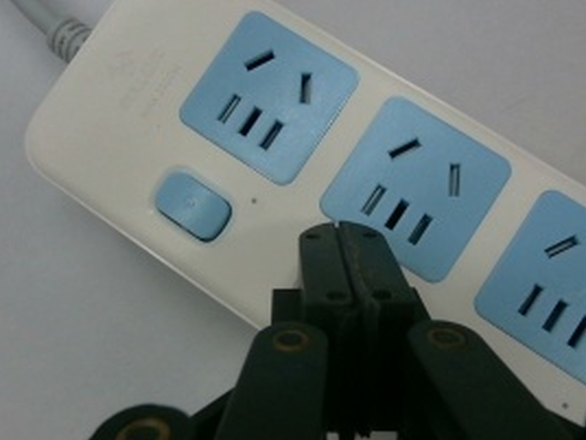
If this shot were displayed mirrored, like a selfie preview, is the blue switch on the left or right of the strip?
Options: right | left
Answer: right
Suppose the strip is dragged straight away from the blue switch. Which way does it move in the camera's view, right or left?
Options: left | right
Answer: right
